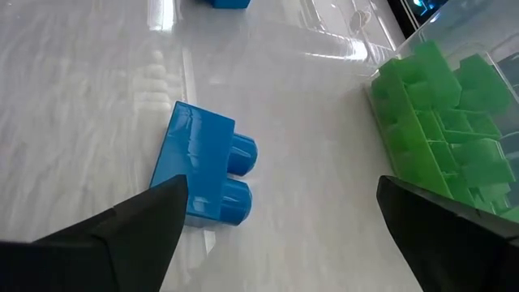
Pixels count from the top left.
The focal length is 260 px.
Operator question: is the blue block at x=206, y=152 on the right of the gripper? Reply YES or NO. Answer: NO
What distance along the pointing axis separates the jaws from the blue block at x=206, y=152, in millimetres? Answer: 43 mm ahead.
